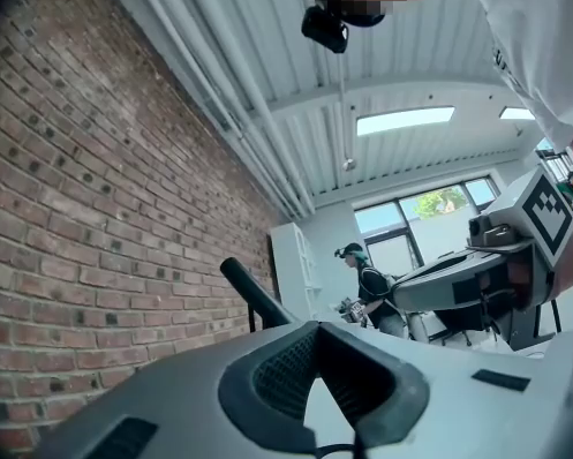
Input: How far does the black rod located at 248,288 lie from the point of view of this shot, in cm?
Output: I'd estimate 33.2 cm.
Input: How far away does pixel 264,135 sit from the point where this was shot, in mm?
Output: It's about 1805 mm away.
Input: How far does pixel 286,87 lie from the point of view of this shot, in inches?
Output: Pixel 286,87 sits about 56.0 in away.
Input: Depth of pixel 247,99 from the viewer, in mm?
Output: Looks like 1431 mm.
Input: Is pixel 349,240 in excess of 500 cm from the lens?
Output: no
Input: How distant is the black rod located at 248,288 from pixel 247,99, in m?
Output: Around 1.752 m.
